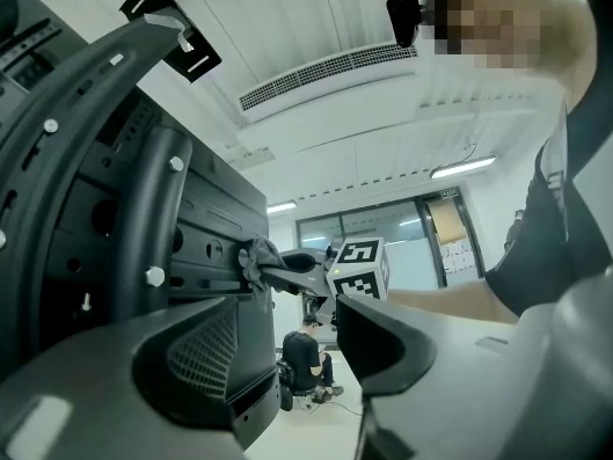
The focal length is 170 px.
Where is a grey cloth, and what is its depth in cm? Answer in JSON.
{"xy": [261, 253], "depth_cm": 28.1}
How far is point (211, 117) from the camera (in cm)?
159.1
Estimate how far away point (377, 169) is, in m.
2.722
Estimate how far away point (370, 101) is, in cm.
119.1
